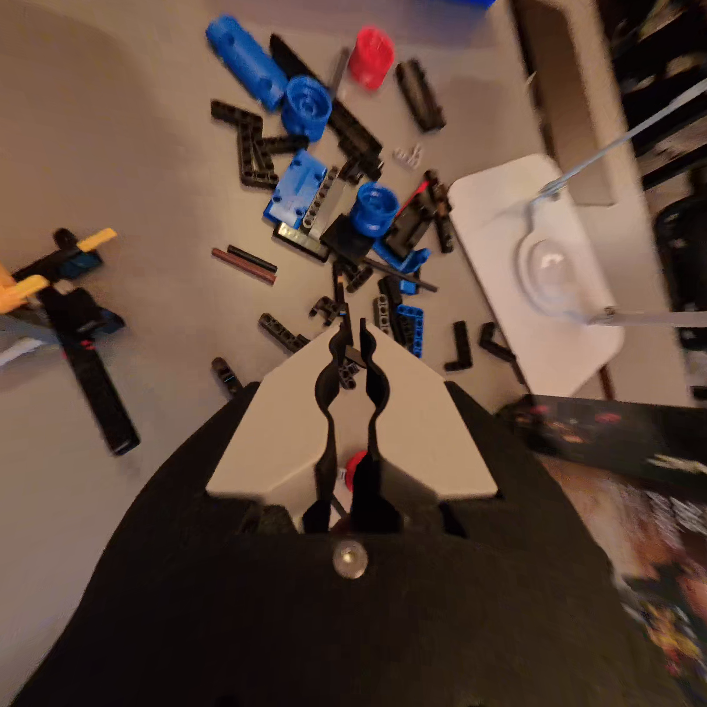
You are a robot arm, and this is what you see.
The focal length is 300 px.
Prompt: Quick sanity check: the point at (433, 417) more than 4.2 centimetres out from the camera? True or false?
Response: True.

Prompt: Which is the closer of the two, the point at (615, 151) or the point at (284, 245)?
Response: The point at (284, 245).

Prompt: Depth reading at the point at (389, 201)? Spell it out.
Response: Twenty-one centimetres.

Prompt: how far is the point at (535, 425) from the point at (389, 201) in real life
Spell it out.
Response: Nineteen centimetres.

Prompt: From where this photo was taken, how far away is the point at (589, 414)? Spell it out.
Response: Twenty centimetres.

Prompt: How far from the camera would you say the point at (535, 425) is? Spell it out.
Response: Twenty-one centimetres.

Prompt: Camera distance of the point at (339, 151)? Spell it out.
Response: Twenty-two centimetres.

